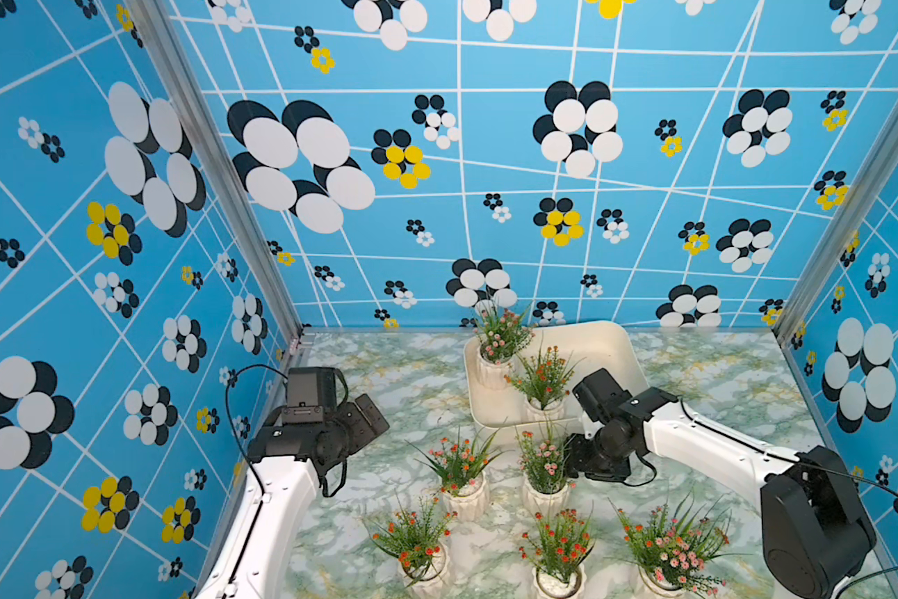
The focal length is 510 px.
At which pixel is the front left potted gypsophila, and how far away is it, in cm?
(420, 540), 78.7 cm
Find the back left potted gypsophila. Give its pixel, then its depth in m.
(501, 334), 1.021 m
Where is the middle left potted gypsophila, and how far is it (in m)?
(461, 465), 0.851 m
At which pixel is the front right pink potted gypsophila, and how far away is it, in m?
(676, 552), 0.735 m
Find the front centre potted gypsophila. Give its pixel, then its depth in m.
(556, 549), 0.737 m
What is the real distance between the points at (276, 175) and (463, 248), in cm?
38.0
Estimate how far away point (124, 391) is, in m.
0.735
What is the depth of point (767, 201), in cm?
100.2
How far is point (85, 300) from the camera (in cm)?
66.9
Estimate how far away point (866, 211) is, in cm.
98.0
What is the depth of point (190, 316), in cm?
88.4
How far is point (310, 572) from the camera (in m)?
0.870
